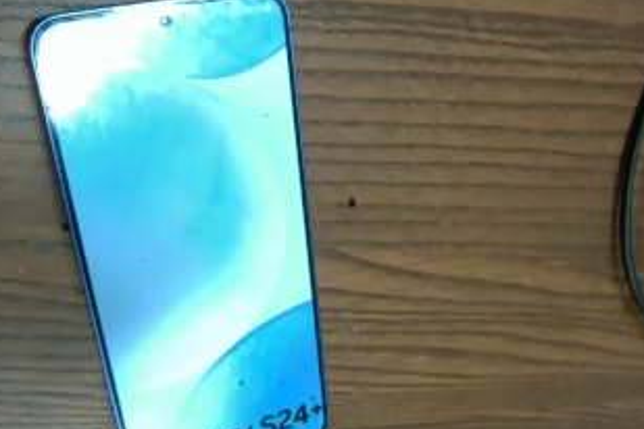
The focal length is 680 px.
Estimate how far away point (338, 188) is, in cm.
23.5
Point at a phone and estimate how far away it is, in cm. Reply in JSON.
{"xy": [161, 73], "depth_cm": 19.2}
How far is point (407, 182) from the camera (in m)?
0.25
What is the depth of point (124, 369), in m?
0.22
